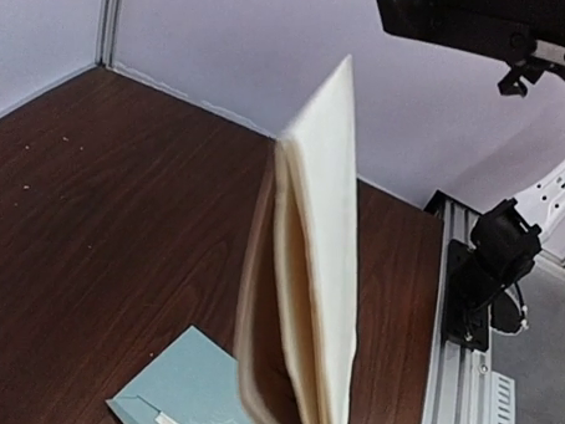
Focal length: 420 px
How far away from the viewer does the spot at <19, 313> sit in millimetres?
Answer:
354 millimetres.
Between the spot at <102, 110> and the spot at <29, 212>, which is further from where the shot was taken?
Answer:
The spot at <102, 110>.
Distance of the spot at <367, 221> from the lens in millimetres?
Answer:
606 millimetres.
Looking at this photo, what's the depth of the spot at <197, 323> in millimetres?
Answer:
409 millimetres.
